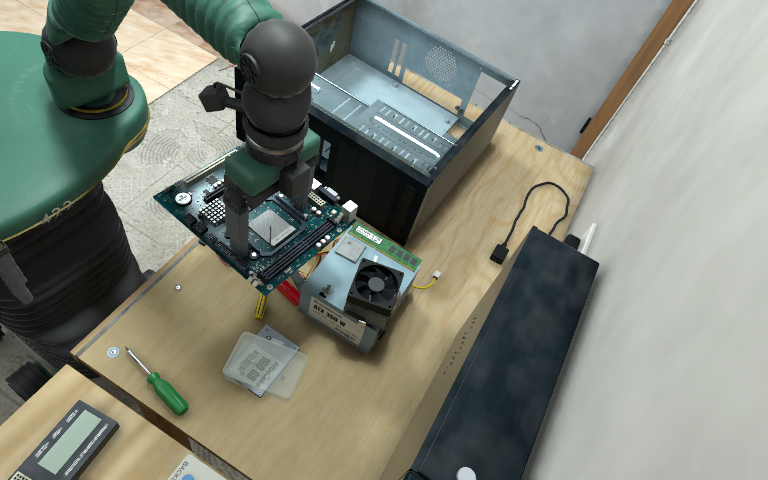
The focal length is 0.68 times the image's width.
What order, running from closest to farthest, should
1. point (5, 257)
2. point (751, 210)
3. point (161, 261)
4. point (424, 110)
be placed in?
1. point (751, 210)
2. point (5, 257)
3. point (424, 110)
4. point (161, 261)

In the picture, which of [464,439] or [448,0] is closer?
[464,439]

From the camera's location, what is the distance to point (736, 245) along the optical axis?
0.369 m

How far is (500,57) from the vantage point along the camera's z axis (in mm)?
2221

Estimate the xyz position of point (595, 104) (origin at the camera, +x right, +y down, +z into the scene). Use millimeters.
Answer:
(859, -550, 2152)

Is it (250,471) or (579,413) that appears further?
(250,471)

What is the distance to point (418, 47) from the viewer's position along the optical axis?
120.4 cm

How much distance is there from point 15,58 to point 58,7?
0.321 m

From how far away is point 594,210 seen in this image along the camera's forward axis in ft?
3.198

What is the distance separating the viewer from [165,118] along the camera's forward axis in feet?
7.045

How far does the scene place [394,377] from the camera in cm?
86.8

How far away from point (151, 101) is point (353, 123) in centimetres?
155.8

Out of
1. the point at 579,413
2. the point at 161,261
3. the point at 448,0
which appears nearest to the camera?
the point at 579,413

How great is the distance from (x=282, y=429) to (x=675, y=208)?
23.59 inches

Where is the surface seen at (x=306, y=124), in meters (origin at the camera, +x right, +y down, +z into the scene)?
(-0.083, -0.124, 0.568)

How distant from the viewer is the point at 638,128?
1019 mm

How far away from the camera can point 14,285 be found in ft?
1.926

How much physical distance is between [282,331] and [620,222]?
0.544 m

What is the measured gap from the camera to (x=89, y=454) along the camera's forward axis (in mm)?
700

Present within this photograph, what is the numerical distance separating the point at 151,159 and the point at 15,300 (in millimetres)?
1149

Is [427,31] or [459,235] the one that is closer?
[459,235]

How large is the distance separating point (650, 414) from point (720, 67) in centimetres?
54.2

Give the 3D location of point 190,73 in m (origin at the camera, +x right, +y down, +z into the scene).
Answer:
(-0.849, -0.730, 2.323)
